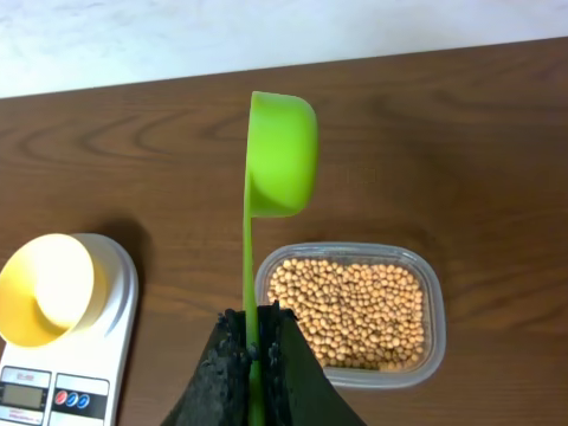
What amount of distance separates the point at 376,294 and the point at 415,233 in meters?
0.100

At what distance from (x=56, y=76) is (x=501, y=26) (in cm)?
62.8

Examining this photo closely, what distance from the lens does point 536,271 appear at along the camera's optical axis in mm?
402

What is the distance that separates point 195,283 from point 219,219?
0.083 metres

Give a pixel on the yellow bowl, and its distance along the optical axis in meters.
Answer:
(46, 290), 0.410 meters

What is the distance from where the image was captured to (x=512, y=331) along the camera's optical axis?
1.256ft

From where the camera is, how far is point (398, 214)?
17.47 inches

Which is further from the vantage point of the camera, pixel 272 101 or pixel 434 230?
pixel 434 230

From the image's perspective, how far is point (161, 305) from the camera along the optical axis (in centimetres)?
43.5

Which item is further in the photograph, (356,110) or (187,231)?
(356,110)

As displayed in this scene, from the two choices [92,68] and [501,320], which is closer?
[501,320]

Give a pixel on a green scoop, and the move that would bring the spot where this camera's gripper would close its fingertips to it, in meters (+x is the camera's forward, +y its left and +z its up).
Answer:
[281, 150], offset (0.037, -0.009, 0.055)

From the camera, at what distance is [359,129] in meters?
0.494

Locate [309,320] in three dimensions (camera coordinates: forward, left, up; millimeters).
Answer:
(348, -22, -96)

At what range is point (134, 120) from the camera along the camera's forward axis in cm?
55.3

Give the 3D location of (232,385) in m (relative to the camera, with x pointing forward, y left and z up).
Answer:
(0.065, 0.009, -0.030)

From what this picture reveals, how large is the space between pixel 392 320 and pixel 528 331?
132 millimetres

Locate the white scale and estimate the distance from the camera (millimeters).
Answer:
(124, 320), 411 millimeters

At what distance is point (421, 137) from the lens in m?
0.478

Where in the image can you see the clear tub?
[434,310]

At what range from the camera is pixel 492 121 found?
18.65 inches
